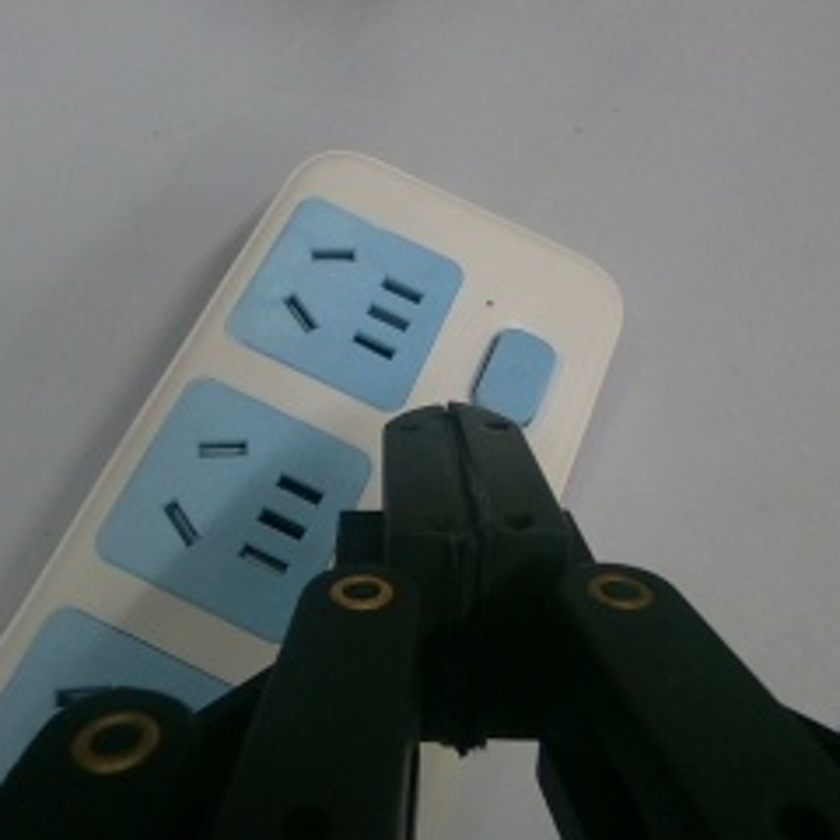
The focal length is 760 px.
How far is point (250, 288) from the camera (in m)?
0.136
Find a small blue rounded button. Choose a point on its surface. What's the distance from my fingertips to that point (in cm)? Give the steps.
Where the fingertips would meet: at (443, 463), depth ≈ 11.2 cm
Small blue rounded button: at (516, 376), depth ≈ 13.6 cm
Forward = object depth − fingertip depth = 13.6 − 11.2 = 2.4 cm
Right of the fingertips ≈ 1.5 cm
Down from the fingertips ≈ -1.4 cm
Total distance = √(forward² + right² + down²) = √(2.4² + 1.5² + (-1.4)²) = 3.2 cm
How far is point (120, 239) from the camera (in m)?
0.168
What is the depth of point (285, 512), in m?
0.123
